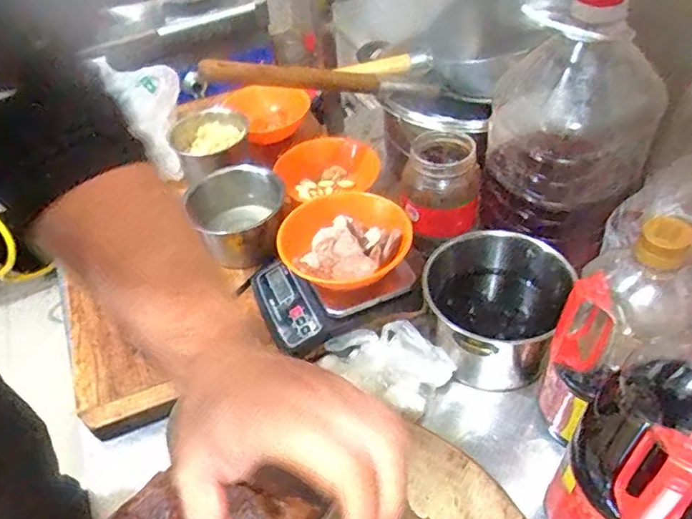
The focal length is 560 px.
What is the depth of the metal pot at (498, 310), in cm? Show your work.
Edge pixels: (498, 230), (498, 392)
Physical size ≈ 17.9 cm
Apparent size = 392 − 230 = 162 px
Depth = focal length × physical size ÷ apparent size = 560 × 17.9 ÷ 162 = 61.9 cm
